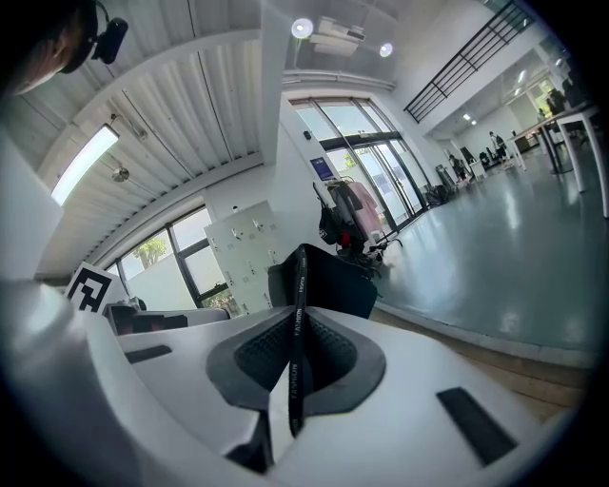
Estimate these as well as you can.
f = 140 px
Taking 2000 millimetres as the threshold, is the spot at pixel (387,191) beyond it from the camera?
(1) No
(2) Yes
2

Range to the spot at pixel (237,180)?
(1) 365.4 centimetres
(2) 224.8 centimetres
2

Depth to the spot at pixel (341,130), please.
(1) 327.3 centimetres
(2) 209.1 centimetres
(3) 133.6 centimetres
1

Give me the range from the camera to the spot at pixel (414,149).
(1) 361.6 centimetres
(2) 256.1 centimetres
1

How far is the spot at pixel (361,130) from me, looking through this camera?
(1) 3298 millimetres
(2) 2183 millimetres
1

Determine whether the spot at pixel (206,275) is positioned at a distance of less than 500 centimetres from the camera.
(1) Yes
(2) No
1

